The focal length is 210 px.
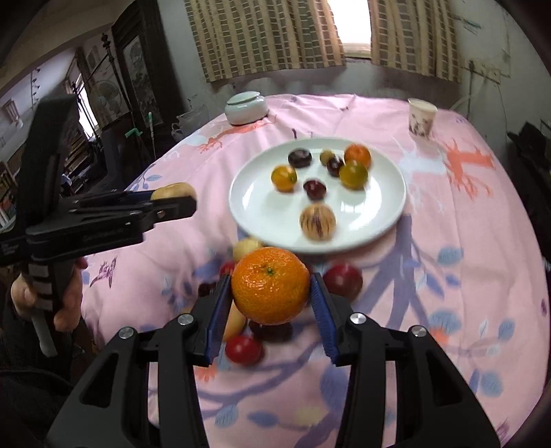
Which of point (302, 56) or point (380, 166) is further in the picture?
point (302, 56)

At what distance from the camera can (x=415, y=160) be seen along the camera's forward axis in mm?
324

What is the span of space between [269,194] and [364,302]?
0.210m

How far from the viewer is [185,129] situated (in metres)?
1.124

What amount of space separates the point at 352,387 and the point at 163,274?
0.284 metres

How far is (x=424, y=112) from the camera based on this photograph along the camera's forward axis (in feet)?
1.042

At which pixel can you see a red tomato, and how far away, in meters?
[242,350], 0.161 meters

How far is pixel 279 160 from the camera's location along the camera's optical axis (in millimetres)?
372

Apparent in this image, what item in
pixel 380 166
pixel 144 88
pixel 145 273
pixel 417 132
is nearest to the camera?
pixel 145 273

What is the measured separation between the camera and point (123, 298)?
24.2cm

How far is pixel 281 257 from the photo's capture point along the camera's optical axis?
117 mm

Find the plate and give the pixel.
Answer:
(385, 214)

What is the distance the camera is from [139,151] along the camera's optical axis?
65.33 inches

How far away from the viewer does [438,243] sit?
20.6cm

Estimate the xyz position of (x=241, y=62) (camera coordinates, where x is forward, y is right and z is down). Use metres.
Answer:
(1.023, -0.194, -1.015)

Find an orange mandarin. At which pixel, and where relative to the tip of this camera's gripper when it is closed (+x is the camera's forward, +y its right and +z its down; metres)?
(270,284), offset (-0.023, -0.002, -0.006)

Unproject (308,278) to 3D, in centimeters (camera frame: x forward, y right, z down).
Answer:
(11.8, 2.0, 3.1)

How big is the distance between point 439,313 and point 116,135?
2.361 m

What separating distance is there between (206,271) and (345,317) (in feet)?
0.693

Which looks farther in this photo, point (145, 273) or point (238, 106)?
point (238, 106)
